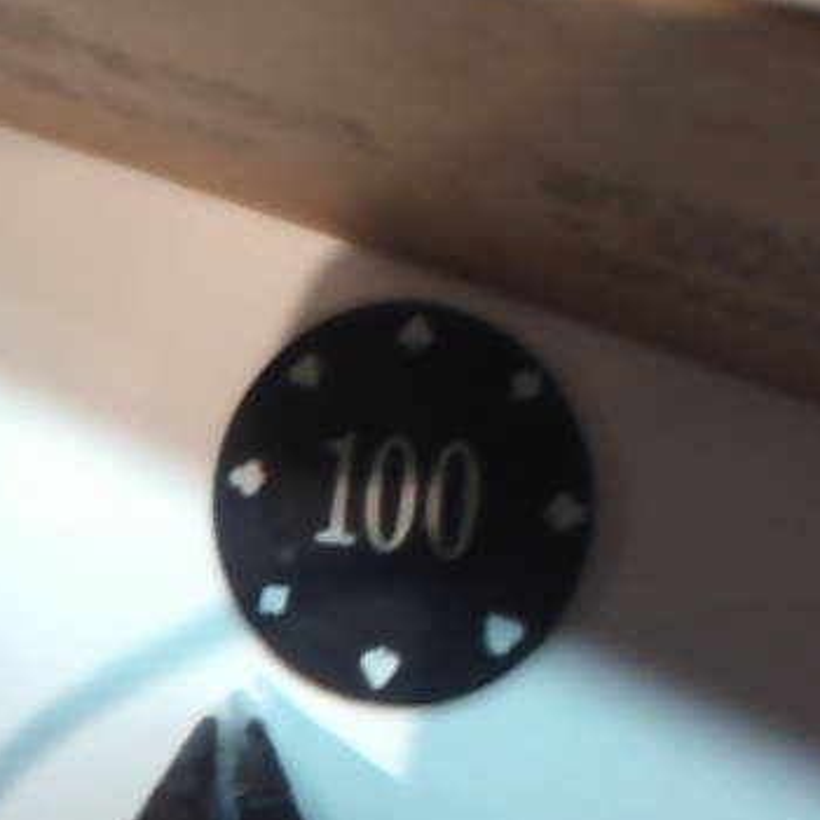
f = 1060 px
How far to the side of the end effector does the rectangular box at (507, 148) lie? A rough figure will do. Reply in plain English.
The left/right gap between the gripper fingers and the rectangular box at (507, 148) measures 2 cm to the right.
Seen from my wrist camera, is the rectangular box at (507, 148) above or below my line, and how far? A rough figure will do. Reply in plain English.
In the tool frame, the rectangular box at (507, 148)'s up/down displacement from the approach line is 6 cm up.
